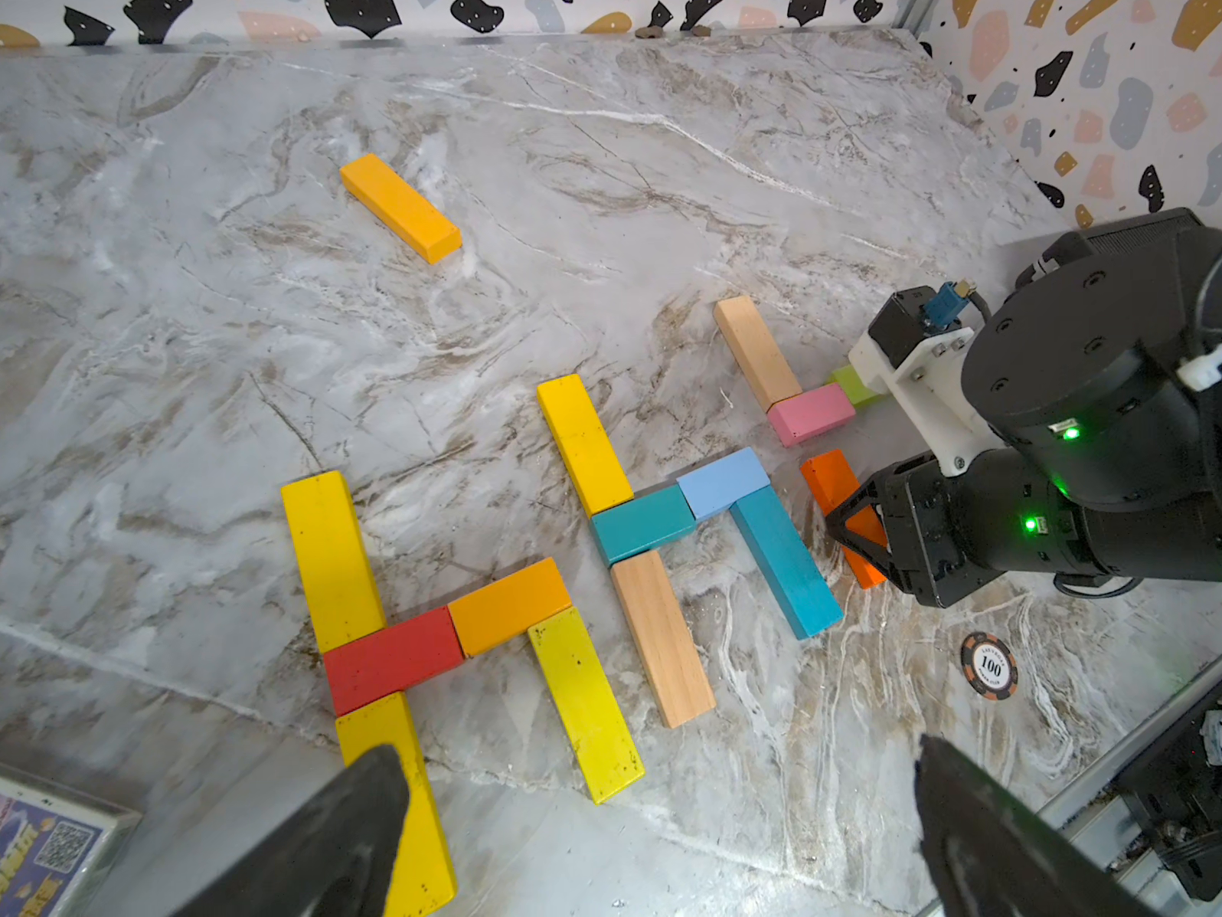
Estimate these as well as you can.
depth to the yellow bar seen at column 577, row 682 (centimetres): 27.4
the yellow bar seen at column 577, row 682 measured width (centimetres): 2.8
